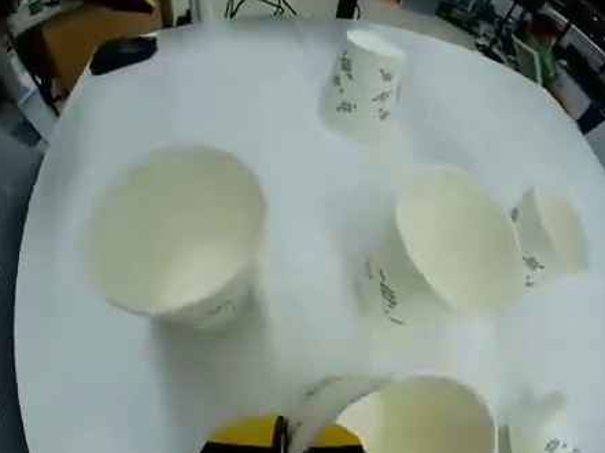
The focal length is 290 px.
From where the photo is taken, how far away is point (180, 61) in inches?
11.81

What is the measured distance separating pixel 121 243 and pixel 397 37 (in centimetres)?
55.5

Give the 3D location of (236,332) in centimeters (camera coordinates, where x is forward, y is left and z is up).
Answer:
(15.6, 3.8, -6.1)

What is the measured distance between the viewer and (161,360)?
14.0cm

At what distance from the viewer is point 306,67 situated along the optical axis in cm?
31.0

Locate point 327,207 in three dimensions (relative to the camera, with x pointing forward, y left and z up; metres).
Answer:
(0.208, -0.018, 0.014)

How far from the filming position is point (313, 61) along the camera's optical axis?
0.32 m

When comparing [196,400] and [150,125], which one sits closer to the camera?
[196,400]

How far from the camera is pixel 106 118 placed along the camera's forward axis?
0.24 m

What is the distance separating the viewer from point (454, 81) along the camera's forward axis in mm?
380

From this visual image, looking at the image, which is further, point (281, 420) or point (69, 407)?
point (69, 407)

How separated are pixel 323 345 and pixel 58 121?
0.37m

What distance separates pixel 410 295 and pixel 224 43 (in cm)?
38.9

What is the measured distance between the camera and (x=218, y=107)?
25.2 centimetres

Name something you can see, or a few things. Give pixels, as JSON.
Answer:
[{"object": "gripped cup", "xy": [425, 435]}]

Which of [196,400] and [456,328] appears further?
[456,328]

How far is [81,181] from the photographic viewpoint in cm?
19.5

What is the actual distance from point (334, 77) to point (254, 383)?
0.785 feet
